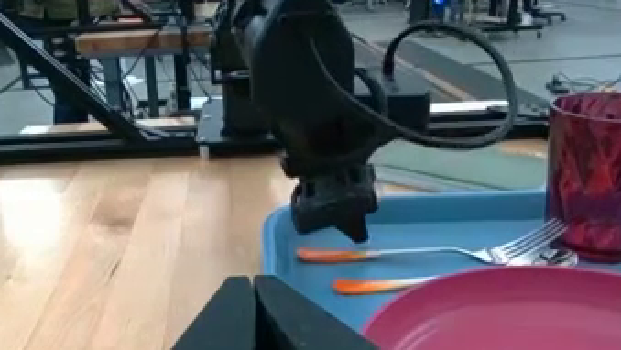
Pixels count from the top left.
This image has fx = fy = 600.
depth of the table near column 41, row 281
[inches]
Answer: 17 in
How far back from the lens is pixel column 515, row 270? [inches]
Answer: 16 in
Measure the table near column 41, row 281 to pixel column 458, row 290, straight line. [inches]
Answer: 12 in
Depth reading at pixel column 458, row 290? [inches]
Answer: 15 in
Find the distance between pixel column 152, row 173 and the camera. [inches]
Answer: 27 in
